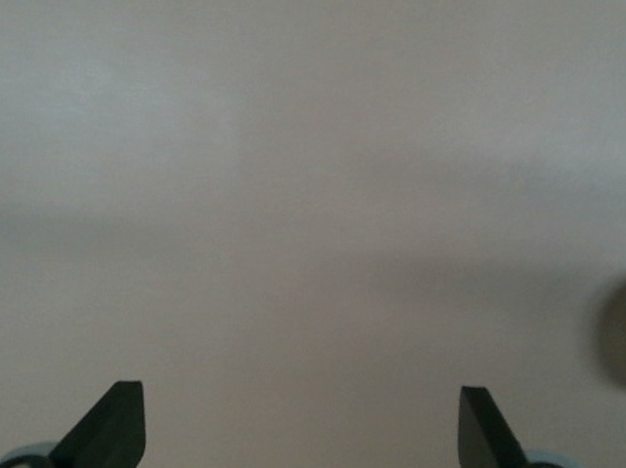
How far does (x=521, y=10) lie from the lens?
42.8 cm

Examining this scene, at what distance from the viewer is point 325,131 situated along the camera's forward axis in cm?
44.7

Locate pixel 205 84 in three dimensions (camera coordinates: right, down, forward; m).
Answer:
(-0.089, -0.123, 0.441)

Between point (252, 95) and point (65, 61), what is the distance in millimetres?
154

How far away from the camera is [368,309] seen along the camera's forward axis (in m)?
0.47

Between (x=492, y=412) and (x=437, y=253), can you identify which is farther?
(x=437, y=253)

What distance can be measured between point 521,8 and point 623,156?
0.509 feet

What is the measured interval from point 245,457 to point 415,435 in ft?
0.51

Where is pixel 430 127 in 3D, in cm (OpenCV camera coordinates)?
(9.9, -9.0, 44.6)

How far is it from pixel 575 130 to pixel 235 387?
37.2 cm

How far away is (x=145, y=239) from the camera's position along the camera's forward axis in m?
0.46

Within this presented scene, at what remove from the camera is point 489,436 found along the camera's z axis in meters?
0.12

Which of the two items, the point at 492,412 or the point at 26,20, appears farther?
the point at 26,20

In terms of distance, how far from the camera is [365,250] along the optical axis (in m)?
0.47

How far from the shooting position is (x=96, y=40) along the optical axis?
43.6 centimetres

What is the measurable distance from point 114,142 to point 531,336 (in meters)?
0.40

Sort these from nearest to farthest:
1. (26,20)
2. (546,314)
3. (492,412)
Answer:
1. (492,412)
2. (26,20)
3. (546,314)

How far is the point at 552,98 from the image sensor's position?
17.34 inches

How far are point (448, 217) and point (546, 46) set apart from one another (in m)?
0.17

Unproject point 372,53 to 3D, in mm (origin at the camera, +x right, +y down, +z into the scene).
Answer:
(49, -150, 435)

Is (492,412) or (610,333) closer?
(492,412)

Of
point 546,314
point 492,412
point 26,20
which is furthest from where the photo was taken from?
point 546,314

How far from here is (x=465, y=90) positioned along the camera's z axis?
0.44 metres
